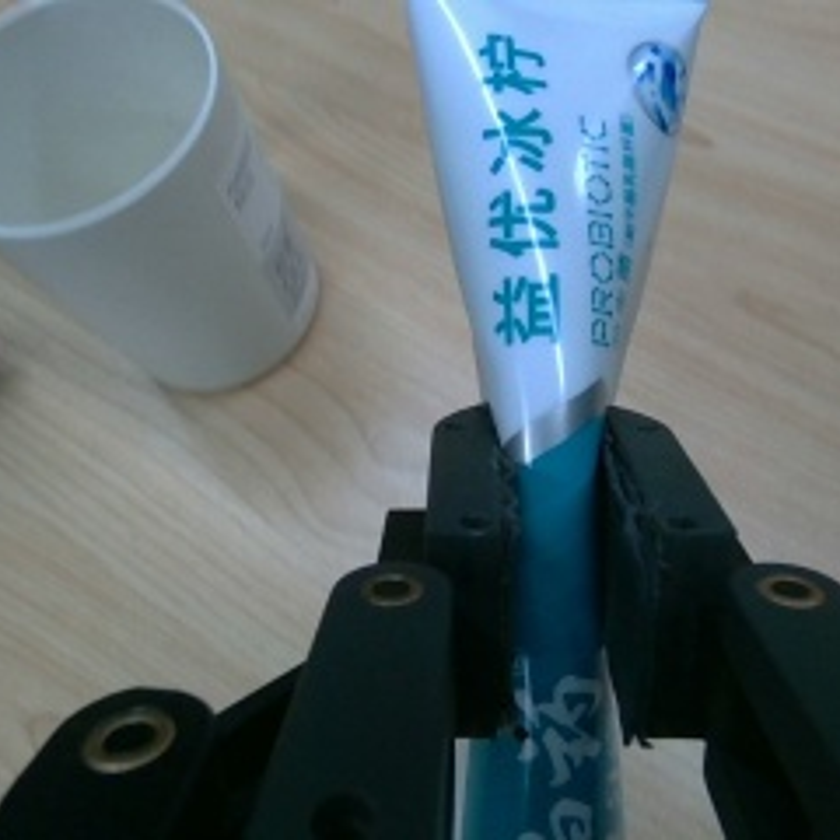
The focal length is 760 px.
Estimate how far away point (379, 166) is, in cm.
28.6
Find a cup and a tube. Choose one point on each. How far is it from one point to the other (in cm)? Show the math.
Cup: at (113, 208), depth ≈ 16.5 cm
Tube: at (561, 194), depth ≈ 9.0 cm
Gap in the image plane ≈ 9.1 cm
Depth gap = 16.5 - 9.0 = 7.5 cm
Distance = sqrt(gap in the image plane^2 + depth gap^2) = sqrt(9.1^2 + 7.5^2) = 11.8 cm
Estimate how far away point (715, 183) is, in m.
0.266
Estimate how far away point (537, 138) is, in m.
0.090
